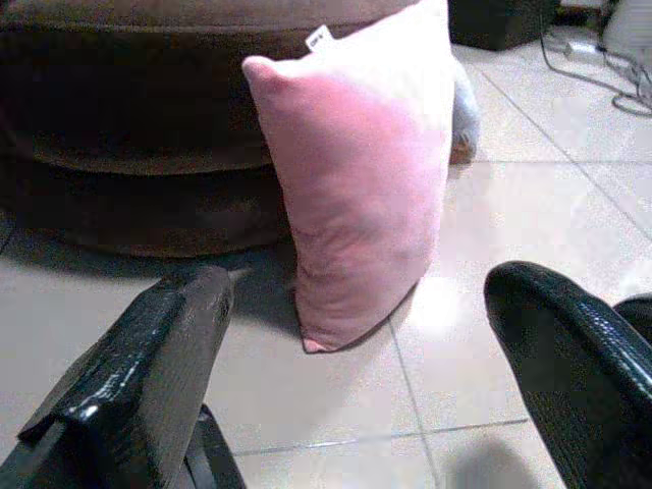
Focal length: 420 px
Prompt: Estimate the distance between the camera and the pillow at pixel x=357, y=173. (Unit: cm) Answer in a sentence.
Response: That's 40.2 cm.

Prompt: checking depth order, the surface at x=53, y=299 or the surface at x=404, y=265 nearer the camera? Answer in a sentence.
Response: The closer one is the surface at x=404, y=265.

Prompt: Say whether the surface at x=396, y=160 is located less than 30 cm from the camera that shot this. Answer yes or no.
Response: No

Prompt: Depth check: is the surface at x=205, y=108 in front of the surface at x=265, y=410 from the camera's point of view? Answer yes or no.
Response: Yes

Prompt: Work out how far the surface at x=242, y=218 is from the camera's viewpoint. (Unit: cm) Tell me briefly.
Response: About 57.7 cm from the camera.

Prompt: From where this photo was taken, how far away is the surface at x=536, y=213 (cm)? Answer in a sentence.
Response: It's about 82.9 cm away.

